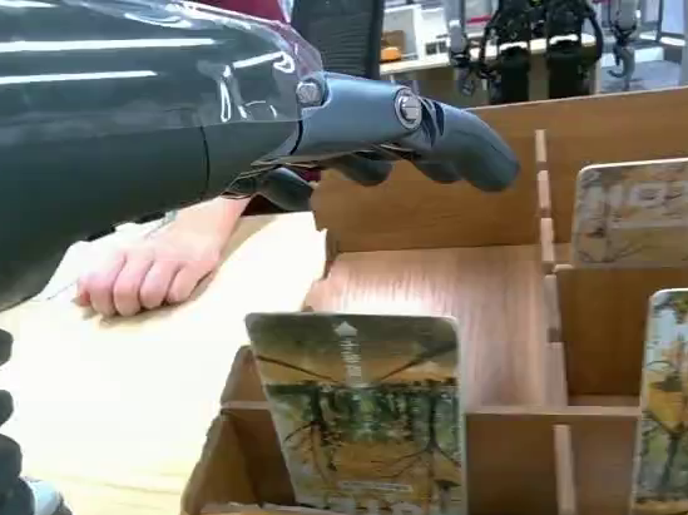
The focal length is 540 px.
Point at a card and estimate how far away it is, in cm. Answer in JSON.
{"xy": [357, 370], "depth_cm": 13.6}
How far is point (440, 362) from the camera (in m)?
0.130
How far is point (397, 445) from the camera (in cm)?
14.8
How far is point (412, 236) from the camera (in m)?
0.247
